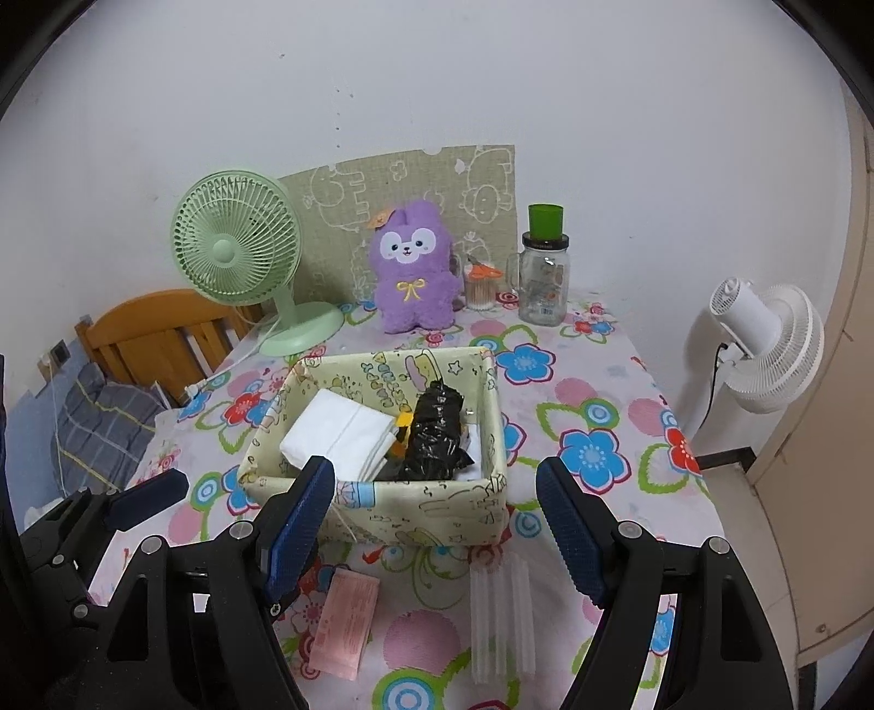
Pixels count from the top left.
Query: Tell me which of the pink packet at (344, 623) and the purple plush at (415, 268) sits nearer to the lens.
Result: The pink packet sits closer.
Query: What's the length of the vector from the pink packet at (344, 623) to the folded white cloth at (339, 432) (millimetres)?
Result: ~153 millimetres
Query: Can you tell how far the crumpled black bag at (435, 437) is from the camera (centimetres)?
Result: Roughly 27.2 centimetres.
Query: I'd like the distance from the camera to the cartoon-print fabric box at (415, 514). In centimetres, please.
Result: About 21.1 centimetres.
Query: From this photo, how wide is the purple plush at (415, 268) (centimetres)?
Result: About 12.3 centimetres across.
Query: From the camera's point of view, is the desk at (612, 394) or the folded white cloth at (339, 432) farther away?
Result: The desk sits farther back.
